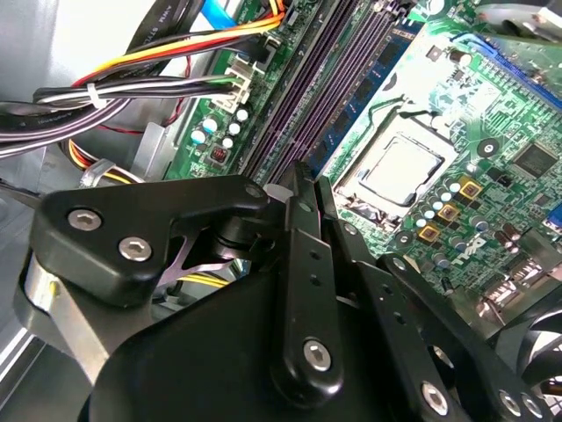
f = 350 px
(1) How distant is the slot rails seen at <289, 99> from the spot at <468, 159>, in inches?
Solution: 4 inches
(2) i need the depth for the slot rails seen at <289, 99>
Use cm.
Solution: 18 centimeters
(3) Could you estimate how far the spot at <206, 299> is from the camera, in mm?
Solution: 75 millimeters
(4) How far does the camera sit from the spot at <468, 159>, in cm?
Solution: 20 centimeters
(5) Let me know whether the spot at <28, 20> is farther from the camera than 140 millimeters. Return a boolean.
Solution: true
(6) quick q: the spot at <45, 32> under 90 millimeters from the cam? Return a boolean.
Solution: false
